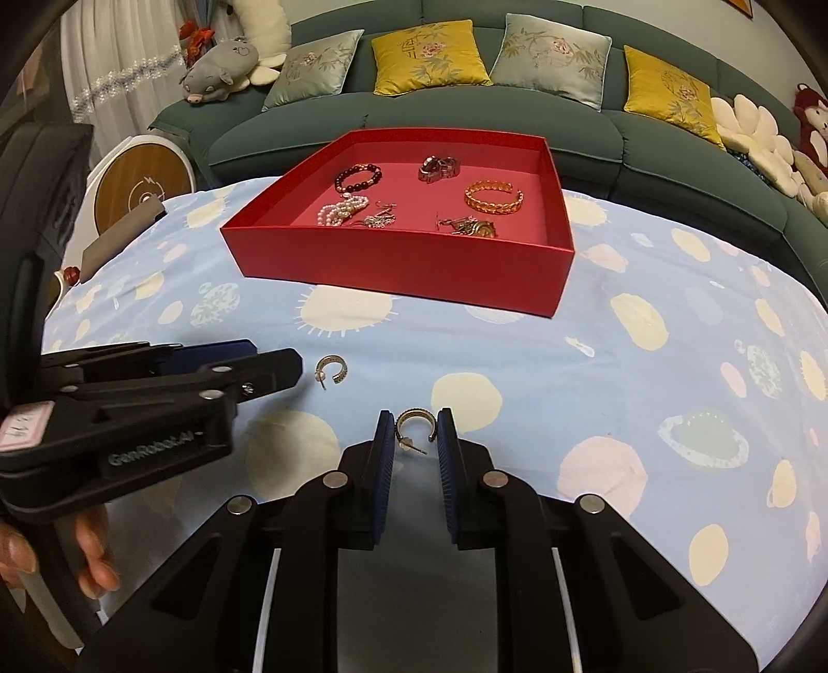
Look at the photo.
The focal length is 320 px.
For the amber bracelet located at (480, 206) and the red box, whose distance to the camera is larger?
the red box

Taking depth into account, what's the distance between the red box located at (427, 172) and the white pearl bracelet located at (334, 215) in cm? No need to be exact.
about 12 cm

